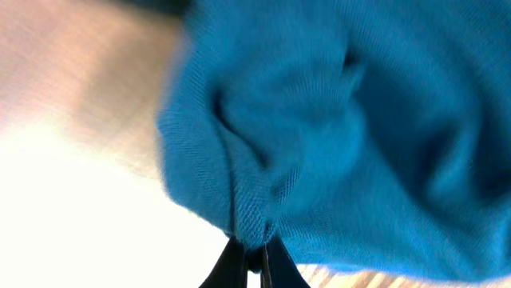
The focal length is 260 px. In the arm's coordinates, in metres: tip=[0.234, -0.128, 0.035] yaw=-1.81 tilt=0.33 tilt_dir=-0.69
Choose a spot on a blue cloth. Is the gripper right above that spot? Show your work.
Blue cloth: pixel (334, 119)
Where the gripper would land: (240, 198)
Offset right in the picture ≈ 0.049 m
Offset up in the picture ≈ 0.042 m
Picture right, in the arm's axes = (cos(yaw), sin(yaw)) = (cos(-1.81), sin(-1.81)) = (-0.237, -0.972)
Picture up, in the arm's axes = (-sin(yaw), cos(yaw)) = (0.972, -0.237)
Move = offset right × picture right + offset up × picture up = 0.049 × (-0.237, -0.972) + 0.042 × (0.972, -0.237) = (0.029, -0.058) m
Goal = tip + move = (0.234, -0.128) + (0.029, -0.058) = (0.263, -0.186) m
Length of the move = √(0.029² + (-0.058)²) = 0.065 m
Lined up (within 0.02 m)? 0.065 ≥ 0.02, so no
